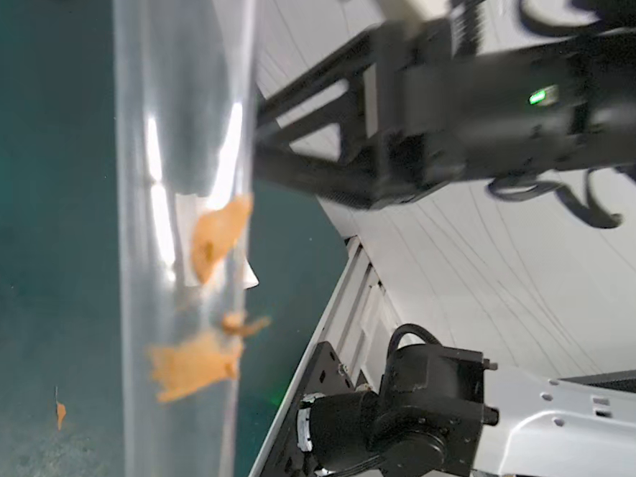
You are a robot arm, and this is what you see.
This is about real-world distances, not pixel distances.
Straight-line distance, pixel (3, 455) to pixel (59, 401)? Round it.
About 0.04 m.
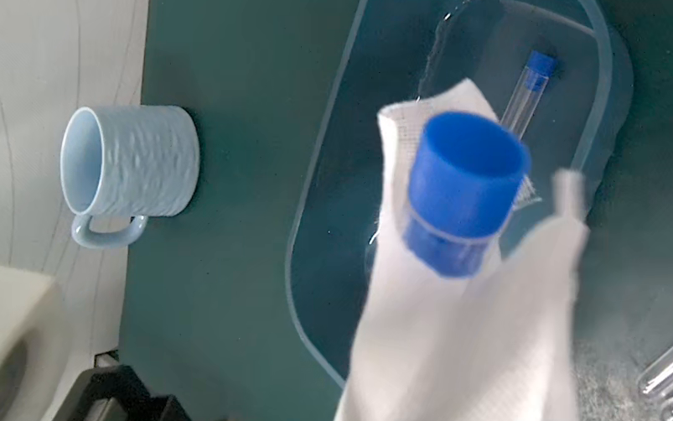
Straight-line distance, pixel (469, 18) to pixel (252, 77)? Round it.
About 0.24 m.
